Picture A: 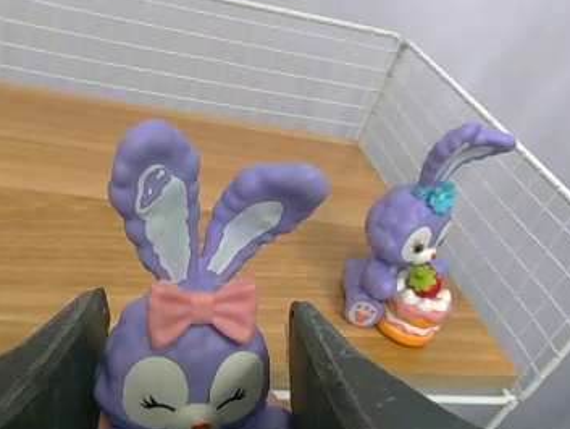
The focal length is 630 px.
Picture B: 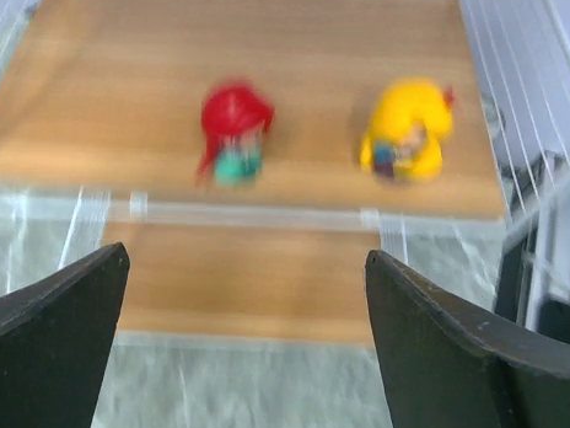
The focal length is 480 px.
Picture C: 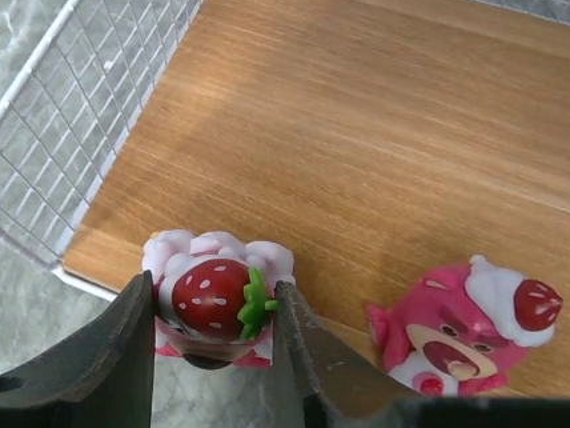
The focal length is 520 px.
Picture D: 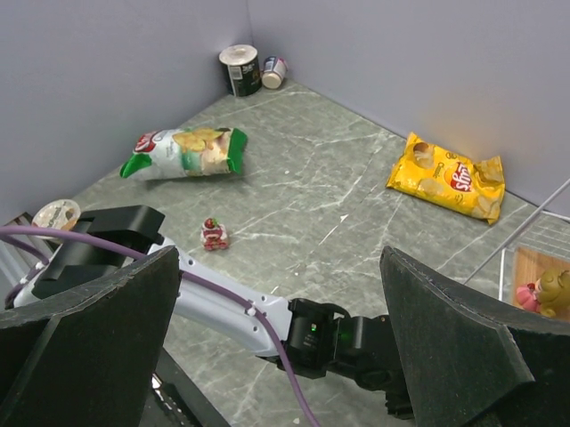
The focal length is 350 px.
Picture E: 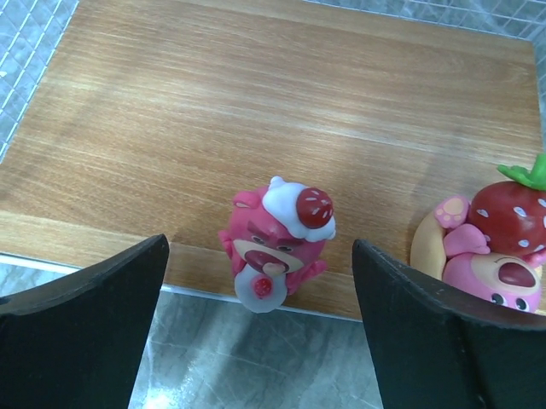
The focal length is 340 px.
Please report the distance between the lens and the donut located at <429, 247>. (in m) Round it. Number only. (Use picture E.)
0.15

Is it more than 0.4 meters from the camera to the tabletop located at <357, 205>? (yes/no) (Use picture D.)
Yes.

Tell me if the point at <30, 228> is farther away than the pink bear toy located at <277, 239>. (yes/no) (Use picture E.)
Yes.

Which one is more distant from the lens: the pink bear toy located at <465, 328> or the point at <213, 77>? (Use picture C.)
point at <213, 77>

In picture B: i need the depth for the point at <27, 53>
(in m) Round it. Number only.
0.29

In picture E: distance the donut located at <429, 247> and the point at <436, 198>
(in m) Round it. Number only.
0.04

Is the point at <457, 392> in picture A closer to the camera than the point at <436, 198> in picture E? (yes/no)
No.

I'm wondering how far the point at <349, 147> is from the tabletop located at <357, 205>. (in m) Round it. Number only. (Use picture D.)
0.17

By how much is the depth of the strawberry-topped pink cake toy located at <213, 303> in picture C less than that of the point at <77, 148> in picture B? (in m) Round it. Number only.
0.12

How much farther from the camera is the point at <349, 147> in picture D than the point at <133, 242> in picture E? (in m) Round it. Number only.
0.70

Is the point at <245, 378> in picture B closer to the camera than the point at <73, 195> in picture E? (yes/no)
No.

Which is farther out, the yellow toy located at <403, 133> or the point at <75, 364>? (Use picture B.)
yellow toy located at <403, 133>

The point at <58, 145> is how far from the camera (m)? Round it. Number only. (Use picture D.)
0.75

